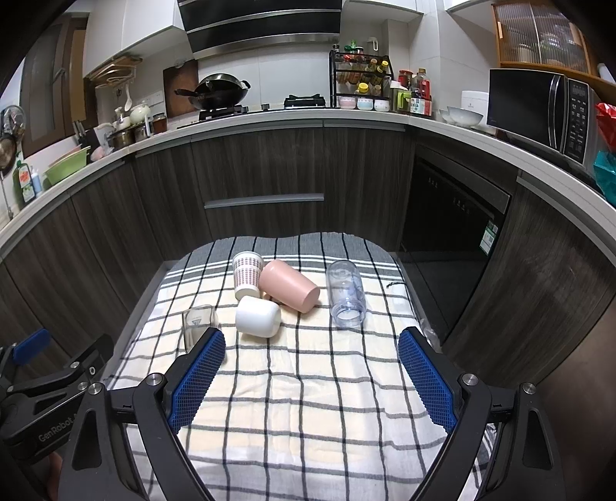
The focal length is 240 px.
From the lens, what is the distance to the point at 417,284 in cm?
99.7

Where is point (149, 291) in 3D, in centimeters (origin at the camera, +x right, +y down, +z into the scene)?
(-91.8, 14.9, 111.4)

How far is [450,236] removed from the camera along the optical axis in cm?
69.6

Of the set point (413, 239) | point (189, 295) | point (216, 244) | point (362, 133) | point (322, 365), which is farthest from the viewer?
point (413, 239)

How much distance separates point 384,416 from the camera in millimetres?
264

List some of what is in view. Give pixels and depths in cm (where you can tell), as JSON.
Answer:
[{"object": "square glass", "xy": [197, 322]}, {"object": "white cup", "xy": [258, 317], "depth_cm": 37.8}, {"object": "dishwasher", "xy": [454, 216], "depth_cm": 65.3}]

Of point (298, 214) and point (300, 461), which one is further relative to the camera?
point (298, 214)

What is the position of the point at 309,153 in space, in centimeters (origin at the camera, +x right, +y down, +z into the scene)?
(-0.6, -47.5, 93.6)

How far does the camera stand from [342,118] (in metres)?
0.838

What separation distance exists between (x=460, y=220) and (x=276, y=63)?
1374 millimetres

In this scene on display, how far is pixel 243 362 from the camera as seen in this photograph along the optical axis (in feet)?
1.204

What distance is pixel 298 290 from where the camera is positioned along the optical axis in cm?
42.9

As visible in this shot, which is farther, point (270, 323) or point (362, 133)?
point (362, 133)

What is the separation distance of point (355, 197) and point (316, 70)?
904 mm

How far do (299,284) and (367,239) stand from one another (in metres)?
0.844

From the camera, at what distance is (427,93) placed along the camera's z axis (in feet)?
2.477

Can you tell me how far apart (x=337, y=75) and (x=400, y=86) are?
36.6cm

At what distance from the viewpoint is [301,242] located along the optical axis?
0.650m
